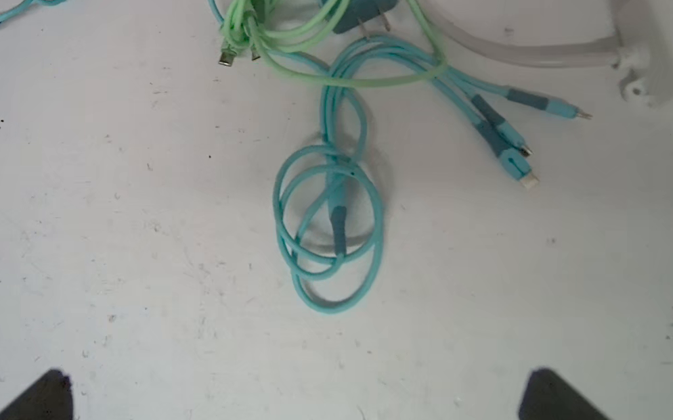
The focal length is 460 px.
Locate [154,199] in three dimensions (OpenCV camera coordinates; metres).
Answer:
(-0.105, -0.006, 0.257)

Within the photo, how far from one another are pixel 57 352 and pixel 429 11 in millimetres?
272

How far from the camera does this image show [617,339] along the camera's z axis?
234mm

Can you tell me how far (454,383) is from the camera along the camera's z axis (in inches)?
9.33

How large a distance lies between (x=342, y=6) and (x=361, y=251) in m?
0.113

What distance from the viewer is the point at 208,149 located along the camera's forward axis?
257 mm

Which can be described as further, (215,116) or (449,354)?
(215,116)

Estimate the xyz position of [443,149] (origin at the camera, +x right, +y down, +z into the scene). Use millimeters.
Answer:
(56, -32, 247)

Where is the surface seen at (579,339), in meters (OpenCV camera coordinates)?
(0.112, 0.054, 0.235)

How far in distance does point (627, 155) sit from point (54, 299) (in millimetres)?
313

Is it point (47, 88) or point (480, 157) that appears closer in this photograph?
point (480, 157)

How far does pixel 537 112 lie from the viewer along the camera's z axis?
24.5cm

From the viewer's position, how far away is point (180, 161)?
258 millimetres

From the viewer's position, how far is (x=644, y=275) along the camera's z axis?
0.771 feet

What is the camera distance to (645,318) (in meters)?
0.233

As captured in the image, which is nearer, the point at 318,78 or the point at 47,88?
the point at 318,78

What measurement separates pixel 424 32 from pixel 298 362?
18.0 centimetres

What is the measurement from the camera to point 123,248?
255 millimetres

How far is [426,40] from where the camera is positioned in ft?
0.832

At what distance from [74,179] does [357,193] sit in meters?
0.168

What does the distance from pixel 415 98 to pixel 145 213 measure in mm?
164
